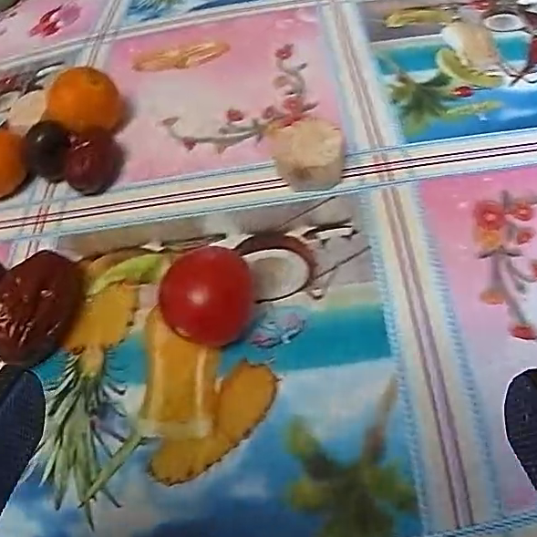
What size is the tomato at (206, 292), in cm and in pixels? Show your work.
Real size ≈ 3.0 cm
Edge pixels: (206, 246), (206, 345)
Size in pixels = 345 - 246 = 99 px
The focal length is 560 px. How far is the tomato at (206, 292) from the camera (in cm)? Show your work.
Distance = focal length * real size / size in pixels = 560 * 3.0 / 99 = 17.0 cm
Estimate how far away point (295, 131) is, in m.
0.21
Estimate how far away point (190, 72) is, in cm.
28.5
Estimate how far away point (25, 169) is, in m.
0.24
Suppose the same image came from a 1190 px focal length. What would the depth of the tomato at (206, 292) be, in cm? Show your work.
Distance = focal length * real size / size in pixels = 1190 * 3.0 / 99 = 36.1 cm
